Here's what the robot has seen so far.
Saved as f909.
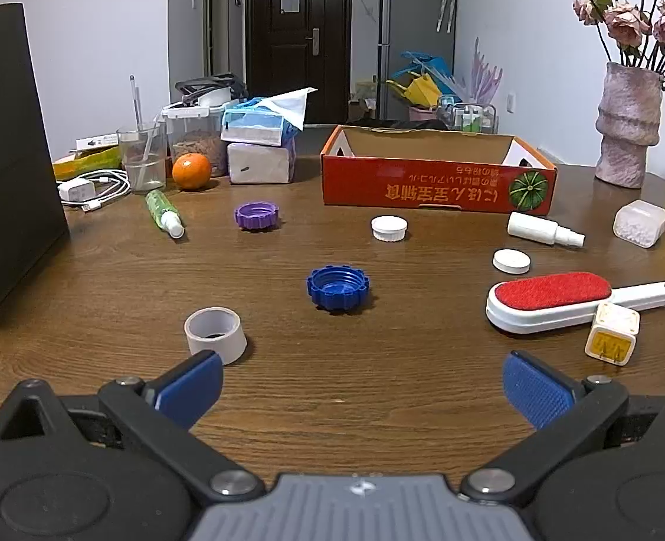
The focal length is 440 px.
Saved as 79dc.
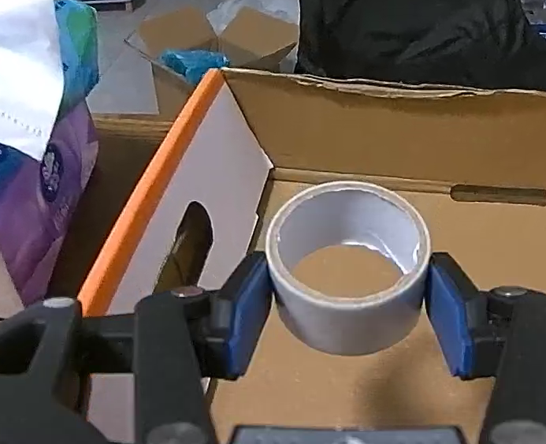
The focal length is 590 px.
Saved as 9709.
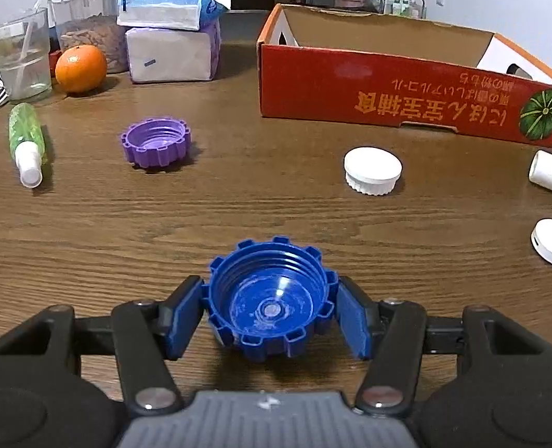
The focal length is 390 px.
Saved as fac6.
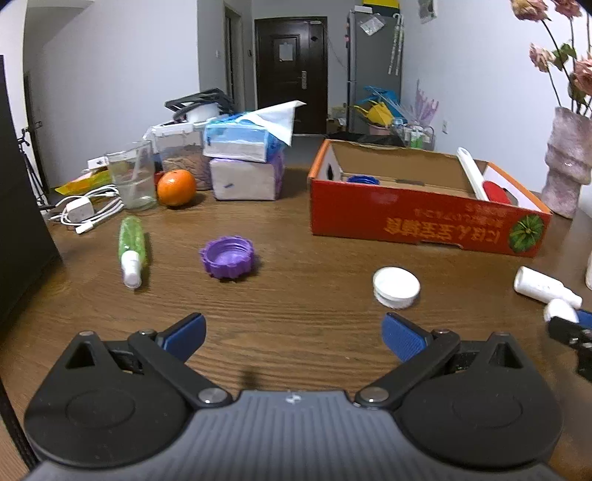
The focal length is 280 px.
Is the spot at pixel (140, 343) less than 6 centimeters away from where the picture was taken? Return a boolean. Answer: False
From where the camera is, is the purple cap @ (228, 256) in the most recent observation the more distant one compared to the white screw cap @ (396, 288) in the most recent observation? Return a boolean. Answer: True
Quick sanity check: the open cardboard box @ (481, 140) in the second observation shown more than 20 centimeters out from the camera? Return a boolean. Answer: True
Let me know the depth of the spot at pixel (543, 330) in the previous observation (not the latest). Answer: About 17.6 centimeters.
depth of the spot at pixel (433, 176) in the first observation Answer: Its depth is about 56.5 centimeters.
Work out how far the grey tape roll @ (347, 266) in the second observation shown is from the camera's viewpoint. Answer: It's 29.0 centimeters away.
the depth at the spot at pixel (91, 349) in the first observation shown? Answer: Around 33.2 centimeters.
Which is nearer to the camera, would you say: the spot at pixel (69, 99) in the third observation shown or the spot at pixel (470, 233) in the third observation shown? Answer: Looks like the spot at pixel (470, 233) in the third observation shown.
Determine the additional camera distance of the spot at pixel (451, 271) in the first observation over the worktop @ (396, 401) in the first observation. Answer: 15.1 centimeters farther.
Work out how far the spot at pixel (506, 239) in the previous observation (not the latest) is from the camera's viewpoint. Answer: 23.3 centimeters from the camera.
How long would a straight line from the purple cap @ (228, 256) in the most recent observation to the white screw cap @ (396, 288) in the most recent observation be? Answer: approx 16.6 centimeters
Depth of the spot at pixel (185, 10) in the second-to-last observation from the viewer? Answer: Close to 36.1 centimeters.
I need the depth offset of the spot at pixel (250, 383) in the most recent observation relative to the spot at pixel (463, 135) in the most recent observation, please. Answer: -113.9 centimeters, approximately.
